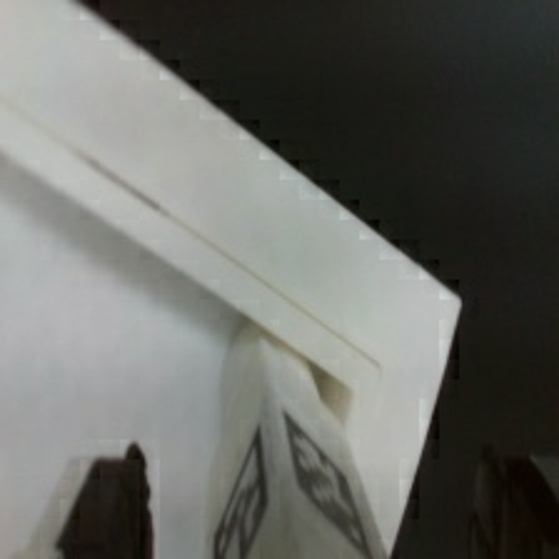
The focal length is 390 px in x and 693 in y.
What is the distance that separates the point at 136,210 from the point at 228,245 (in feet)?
0.083

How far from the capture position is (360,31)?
0.138 m

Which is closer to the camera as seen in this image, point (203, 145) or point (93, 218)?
point (203, 145)

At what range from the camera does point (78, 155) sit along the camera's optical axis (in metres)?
0.104

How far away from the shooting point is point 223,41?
13.1cm

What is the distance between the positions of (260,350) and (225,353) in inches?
1.12

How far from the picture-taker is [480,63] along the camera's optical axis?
0.146m

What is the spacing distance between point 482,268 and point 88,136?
142 mm

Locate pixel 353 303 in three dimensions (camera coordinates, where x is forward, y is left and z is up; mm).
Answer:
(120, -21, -5)

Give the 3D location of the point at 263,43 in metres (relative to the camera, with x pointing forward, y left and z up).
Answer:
(0.133, 0.007, 0.044)

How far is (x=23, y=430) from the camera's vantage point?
0.137 metres

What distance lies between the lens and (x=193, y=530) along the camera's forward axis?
0.495 ft

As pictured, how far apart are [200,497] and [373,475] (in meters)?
0.065

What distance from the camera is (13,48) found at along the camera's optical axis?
0.325ft

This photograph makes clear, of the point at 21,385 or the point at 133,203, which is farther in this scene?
the point at 21,385

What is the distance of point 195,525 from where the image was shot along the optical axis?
0.495 ft

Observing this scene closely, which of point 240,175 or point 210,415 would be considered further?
point 210,415

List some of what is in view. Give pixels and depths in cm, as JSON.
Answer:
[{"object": "tabletop", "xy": [150, 300], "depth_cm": 13.7}, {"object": "leg", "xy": [295, 475], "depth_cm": 8.2}]
